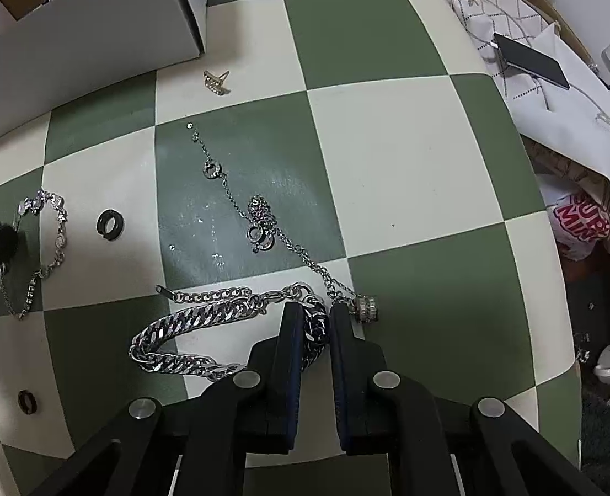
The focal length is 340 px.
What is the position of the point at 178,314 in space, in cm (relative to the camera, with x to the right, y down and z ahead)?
(-5.3, 2.8, 13.4)

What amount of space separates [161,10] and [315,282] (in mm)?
139

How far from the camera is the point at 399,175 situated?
5.58 inches

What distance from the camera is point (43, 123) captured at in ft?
0.500

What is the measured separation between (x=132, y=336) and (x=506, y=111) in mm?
214

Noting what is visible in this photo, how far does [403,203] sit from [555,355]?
0.355 ft

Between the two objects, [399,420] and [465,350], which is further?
[465,350]

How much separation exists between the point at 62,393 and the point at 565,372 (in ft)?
0.825

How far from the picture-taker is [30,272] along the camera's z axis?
5.44 inches

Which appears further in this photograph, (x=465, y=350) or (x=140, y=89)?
(x=140, y=89)

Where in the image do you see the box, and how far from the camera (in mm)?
[70, 40], 110 mm

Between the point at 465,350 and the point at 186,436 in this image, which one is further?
the point at 465,350

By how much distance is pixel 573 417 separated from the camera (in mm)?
120

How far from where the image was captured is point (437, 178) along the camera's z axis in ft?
0.463

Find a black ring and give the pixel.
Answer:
(108,224)

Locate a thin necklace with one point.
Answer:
(257, 211)

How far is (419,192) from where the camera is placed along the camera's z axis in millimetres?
140

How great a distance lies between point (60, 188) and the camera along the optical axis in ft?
0.475

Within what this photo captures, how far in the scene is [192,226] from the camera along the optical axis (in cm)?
14.0

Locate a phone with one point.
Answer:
(530, 60)

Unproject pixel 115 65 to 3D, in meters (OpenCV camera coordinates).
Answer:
(-0.101, -0.094, 0.140)

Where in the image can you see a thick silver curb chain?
(191,326)
